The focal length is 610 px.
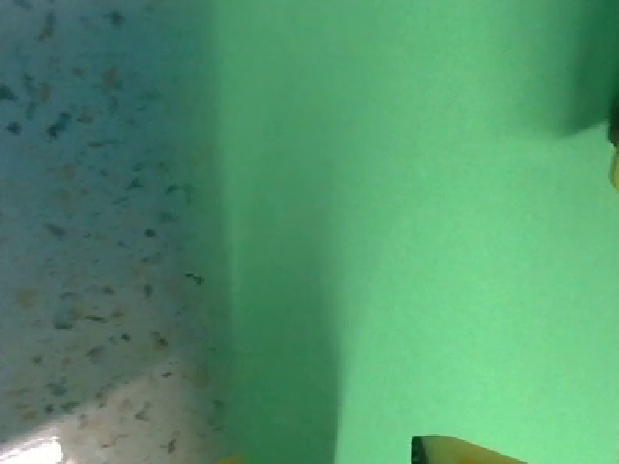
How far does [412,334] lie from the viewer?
0.143m

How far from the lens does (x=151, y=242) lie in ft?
0.337

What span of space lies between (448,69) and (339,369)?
6.9cm

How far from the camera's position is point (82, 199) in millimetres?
95

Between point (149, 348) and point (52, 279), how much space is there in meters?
0.021

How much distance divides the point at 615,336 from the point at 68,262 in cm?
17.8

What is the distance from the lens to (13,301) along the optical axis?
9.4 cm

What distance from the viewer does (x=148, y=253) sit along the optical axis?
0.338 feet

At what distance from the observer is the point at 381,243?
5.14 inches

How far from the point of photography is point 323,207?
12.0 centimetres

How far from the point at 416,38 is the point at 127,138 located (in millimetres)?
61

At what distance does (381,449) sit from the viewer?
14.7 centimetres

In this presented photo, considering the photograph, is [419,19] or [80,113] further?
[419,19]

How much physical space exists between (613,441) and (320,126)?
0.596ft

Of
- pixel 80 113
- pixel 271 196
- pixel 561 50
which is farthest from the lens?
pixel 561 50

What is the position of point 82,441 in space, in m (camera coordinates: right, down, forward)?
(-0.038, 0.035, 0.105)

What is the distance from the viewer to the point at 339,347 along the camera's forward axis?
0.430 ft

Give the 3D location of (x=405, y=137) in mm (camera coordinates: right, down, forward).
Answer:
(20, -20, 127)

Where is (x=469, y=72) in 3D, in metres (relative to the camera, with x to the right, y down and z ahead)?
(0.035, -0.035, 0.132)

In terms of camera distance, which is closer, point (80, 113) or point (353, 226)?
point (80, 113)

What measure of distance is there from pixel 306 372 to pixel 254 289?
24mm

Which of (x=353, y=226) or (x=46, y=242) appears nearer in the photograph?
(x=46, y=242)

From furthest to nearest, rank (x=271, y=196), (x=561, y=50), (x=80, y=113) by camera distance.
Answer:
(x=561, y=50) → (x=271, y=196) → (x=80, y=113)
